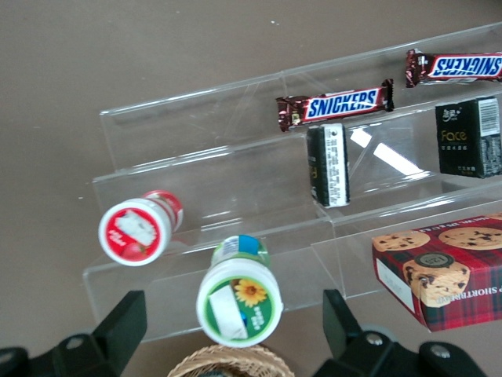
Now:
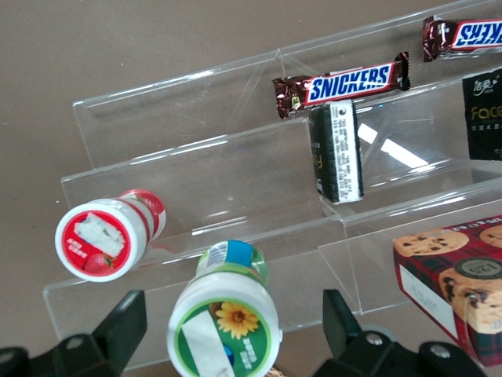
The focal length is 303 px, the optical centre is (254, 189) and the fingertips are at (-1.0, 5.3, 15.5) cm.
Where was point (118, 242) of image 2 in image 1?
[150, 234]
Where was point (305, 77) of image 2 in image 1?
[304, 97]
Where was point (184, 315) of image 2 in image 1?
[211, 288]
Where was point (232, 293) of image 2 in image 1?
[246, 272]
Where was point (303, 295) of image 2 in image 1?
[298, 282]
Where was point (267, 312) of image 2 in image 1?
[272, 288]
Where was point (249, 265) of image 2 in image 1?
[256, 254]
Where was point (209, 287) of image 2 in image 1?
[229, 268]
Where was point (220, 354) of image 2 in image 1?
[237, 318]
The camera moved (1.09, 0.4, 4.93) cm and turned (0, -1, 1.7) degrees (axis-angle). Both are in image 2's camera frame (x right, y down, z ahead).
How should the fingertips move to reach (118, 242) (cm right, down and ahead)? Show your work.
Match in image 1: (150, 234)
Lens distortion: small
Without the rotation = (150, 234) rotated by (0, 1, -1.7) degrees = (157, 237)
Disparity in x = 157 - 118 = 39 px
Pixels from centre = 157 - 254 = -97 px
Depth = (focal length * move right - pixels from centre * move ahead) / disparity = (303 * 1.09 - (-97) * 4.93) / 39 = (330.27 - (-478.21)) / 39 = 808.48 / 39 = 20.7 cm
Right of the camera = (x - centre x) * depth / focal length = (118 - 254) * 20.7 / 303 = -9.3 cm
Down from the camera = (y - centre y) * depth / focal length = (242 - 189) * 20.7 / 303 = 3.6 cm
From the fingertips = (right, down, depth) - fingertips = (-9.3, 3.6, 20.7) - (-1.0, 5.3, 15.5) = (-8.3, -1.7, 5.2) cm
Between the fingers? no
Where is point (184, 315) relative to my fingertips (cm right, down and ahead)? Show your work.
Match in image 1: (211, 288)
Lens distortion: small
Without the rotation = (211, 288) rotated by (0, 1, -1.7) degrees = (219, 289)
Disparity in x = 219 - 184 = 35 px
Pixels from centre = 219 - 254 = -35 px
Depth = (focal length * move right - pixels from centre * move ahead) / disparity = (303 * 1.09 - (-35) * 4.93) / 35 = (330.27 - (-172.55)) / 35 = 502.82 / 35 = 14.4 cm
Right of the camera = (x - centre x) * depth / focal length = (184 - 254) * 14.4 / 303 = -3.3 cm
Down from the camera = (y - centre y) * depth / focal length = (315 - 189) * 14.4 / 303 = 6.0 cm
From the fingertips = (right, down, depth) - fingertips = (-3.3, 6.0, 14.4) - (-1.0, 5.3, 15.5) = (-2.3, 0.7, -1.1) cm
Between the fingers? maybe
